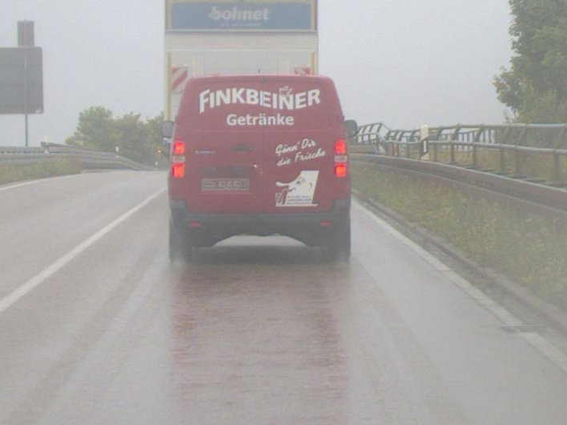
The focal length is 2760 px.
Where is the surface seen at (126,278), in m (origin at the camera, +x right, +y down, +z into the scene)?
(-1.43, 0.59, 25.22)

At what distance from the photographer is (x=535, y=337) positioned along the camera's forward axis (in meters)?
18.4

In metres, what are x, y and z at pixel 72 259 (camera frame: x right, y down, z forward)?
(-2.11, 0.47, 27.70)

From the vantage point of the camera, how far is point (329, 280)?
2697 cm

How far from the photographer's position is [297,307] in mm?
27084

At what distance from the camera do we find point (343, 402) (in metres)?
27.0

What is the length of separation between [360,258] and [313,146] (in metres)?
1.19

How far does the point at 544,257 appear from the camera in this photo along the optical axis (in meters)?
23.7

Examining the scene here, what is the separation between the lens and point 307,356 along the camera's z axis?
27.0m

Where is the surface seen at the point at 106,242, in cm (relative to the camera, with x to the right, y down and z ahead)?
(-201, 34, 3143)

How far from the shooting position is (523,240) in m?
25.6

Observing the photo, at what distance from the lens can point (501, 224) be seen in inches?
1131

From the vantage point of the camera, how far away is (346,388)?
2694 cm
